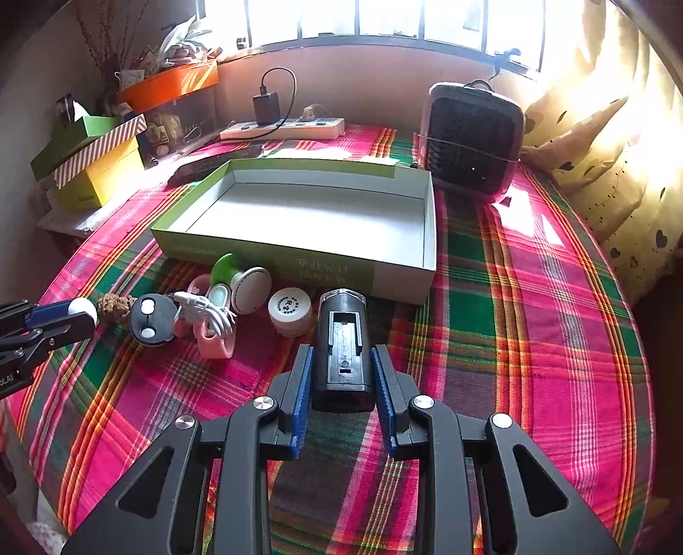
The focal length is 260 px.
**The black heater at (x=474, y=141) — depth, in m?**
approx. 0.218 meters

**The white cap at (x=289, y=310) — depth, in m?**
approx. 0.155 meters

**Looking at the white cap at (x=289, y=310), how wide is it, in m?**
approx. 0.026 meters

